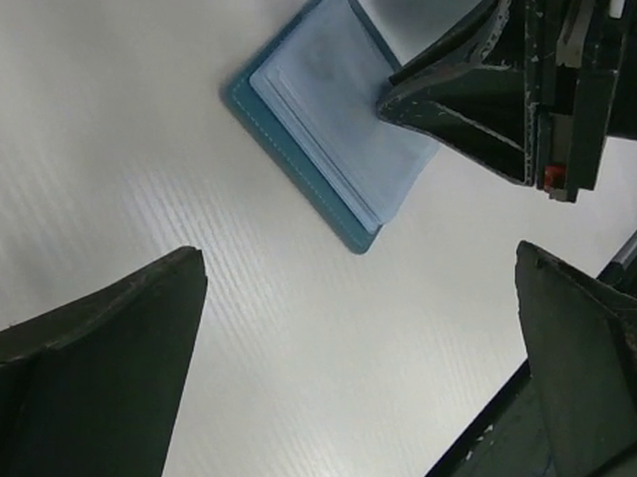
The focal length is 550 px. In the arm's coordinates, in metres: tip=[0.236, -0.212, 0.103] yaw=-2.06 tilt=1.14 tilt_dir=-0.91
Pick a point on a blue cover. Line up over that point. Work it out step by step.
Blue cover: at (292, 159)
Spot straight below the gripper: (209, 255)
Error right in the picture ~ 0.033 m
Error up in the picture ~ 0.042 m
Picture right, in the arm's axes = (cos(yaw), sin(yaw)) = (cos(-2.06), sin(-2.06)) = (-0.470, -0.883)
Picture up, in the arm's axes = (-sin(yaw), cos(yaw)) = (0.883, -0.470)
Move = error right * picture right + error up * picture up = 0.033 * (-0.470, -0.883) + 0.042 * (0.883, -0.470) = (0.022, -0.049) m
Goal = tip + move = (0.236, -0.212) + (0.022, -0.049) = (0.258, -0.261) m
Length of the move = sqrt(0.022**2 + (-0.049)**2) = 0.054 m
Lined up to begin with (within 0.02 m)? 0.054 >= 0.02, so no
